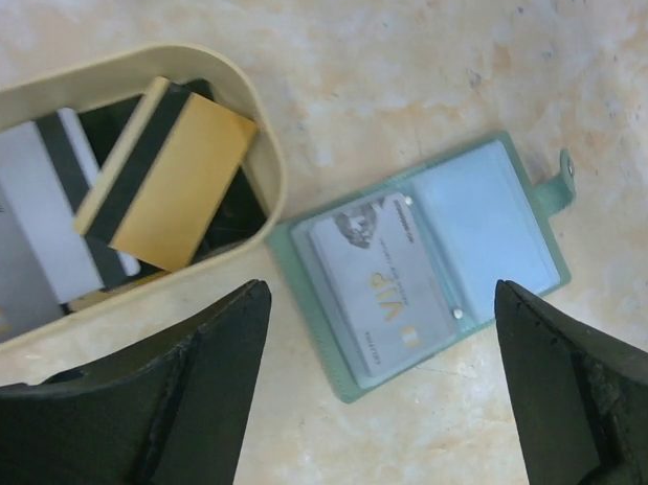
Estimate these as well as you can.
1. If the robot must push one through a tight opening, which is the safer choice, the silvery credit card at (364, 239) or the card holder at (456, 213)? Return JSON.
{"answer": "the silvery credit card"}
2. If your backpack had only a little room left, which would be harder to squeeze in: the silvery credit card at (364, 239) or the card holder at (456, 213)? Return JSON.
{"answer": "the card holder"}
